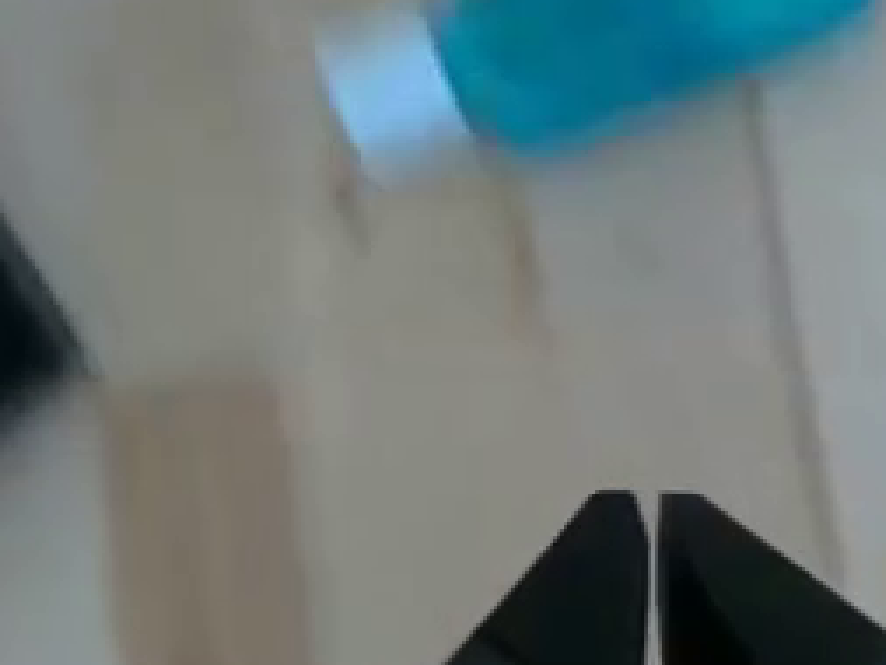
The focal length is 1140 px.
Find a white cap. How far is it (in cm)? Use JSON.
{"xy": [386, 82], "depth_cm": 19.2}
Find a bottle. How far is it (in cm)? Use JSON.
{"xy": [590, 26], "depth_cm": 18.7}
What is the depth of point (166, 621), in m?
0.213
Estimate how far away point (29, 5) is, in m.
0.230
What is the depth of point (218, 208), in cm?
21.8
